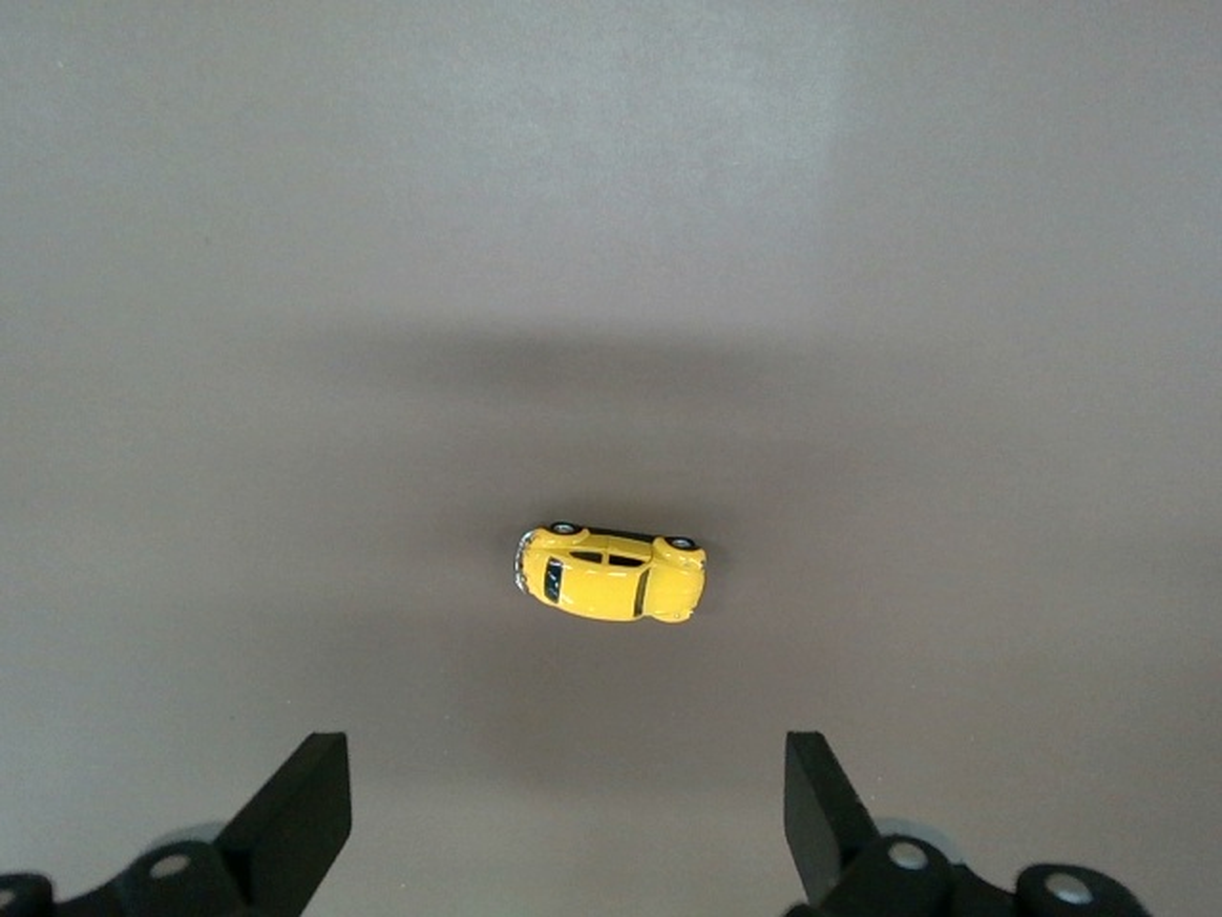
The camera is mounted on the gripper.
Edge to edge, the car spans 49 millimeters.
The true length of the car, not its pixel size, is 107 millimeters.
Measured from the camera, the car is 406 millimeters away.
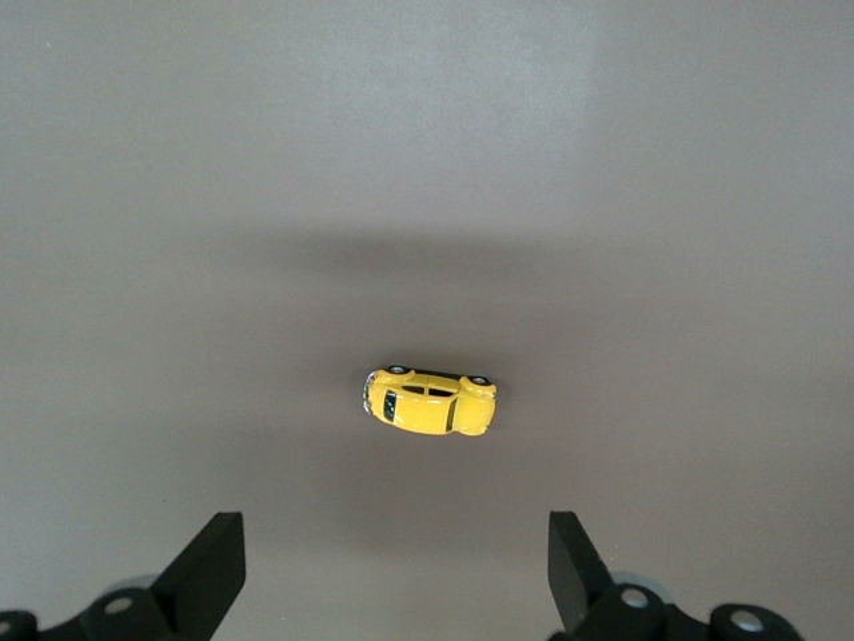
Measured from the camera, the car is 407 millimeters away.
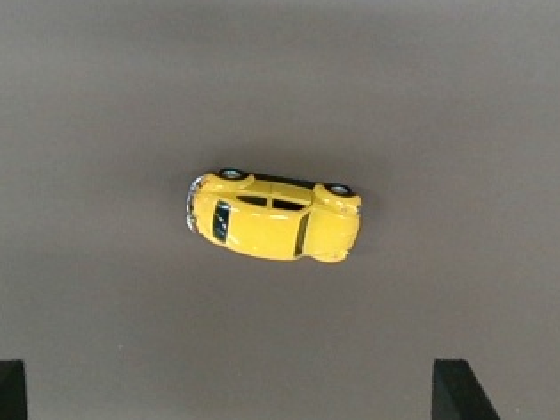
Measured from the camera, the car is 412 millimeters away.
